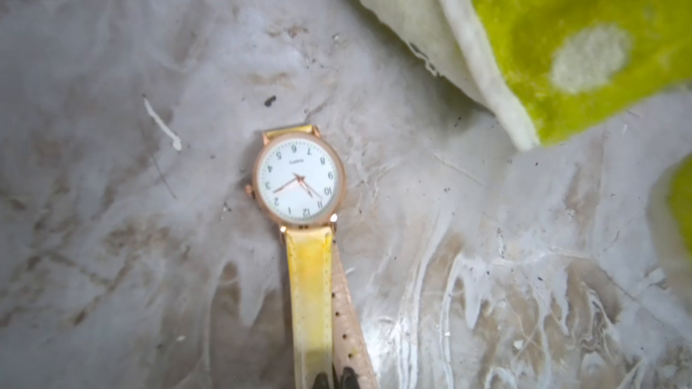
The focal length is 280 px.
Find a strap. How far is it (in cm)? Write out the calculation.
Pixel: (308, 242)
Endpoints: (292, 325), (331, 323)
Size in the image = sqrt((331 - 292)**2 + (325 - 323)**2) = 39 px
Actual size ~ 1.3 cm
Distance = focal length * actual size / size in the image = 280 * 1.3 / 39 = 9.3 cm
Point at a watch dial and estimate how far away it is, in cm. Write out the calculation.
Pixel: (300, 179)
Endpoints: (278, 144), (320, 219)
Size in the image = sqrt((320 - 278)**2 + (219 - 144)**2) = 86 px
Actual size ~ 2.7 cm
Distance = focal length * actual size / size in the image = 280 * 2.7 / 86 = 8.8 cm
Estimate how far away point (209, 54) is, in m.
0.097
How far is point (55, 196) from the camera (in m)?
0.081
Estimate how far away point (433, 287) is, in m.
0.116
